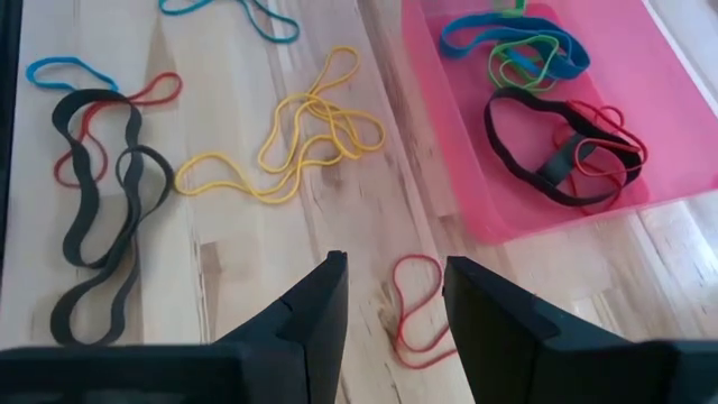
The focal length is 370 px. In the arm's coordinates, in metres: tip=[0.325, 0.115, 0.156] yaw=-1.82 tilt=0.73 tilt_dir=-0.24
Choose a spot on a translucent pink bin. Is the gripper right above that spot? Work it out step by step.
Translucent pink bin: pixel (636, 79)
Where the gripper would land: (382, 311)
Error right in the image ≈ 0.227 m
Error up in the image ≈ 0.198 m
Image right, in the arm's axes = (cos(yaw), sin(yaw)) = (cos(-1.82), sin(-1.82)) = (-0.247, -0.969)
Image up, in the arm's axes = (-sin(yaw), cos(yaw)) = (0.969, -0.247)
Move = error right × image right + error up × image up = 0.227 × (-0.247, -0.969) + 0.198 × (0.969, -0.247) = (0.136, -0.269) m
Target = tip + move = (0.325, 0.115) + (0.136, -0.269) = (0.461, -0.154) m
Length of the move = √(0.136² + (-0.269)²) = 0.301 m
Lined up (within 0.02 m)? 0.301 ≥ 0.02, so no
